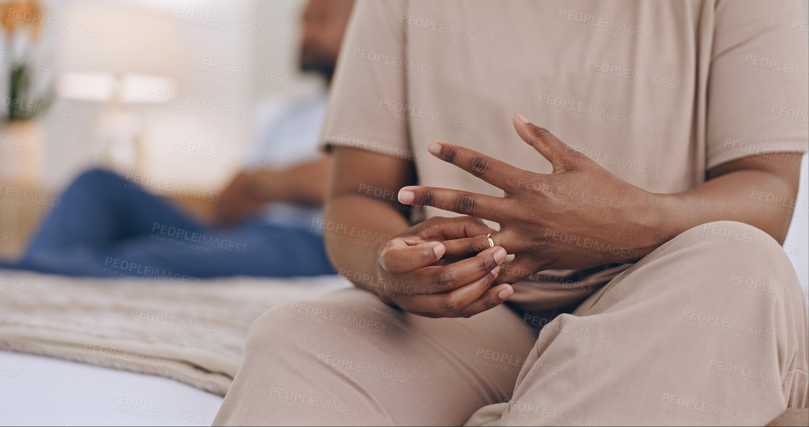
Tell me the distance from the viewpoint to the lampshade near (x=112, y=87). Round it. Spell it out.
=> Seven feet.
Longest visible extent of the lampshade near (x=112, y=87)? Round it. Spell it out.
=> One foot.
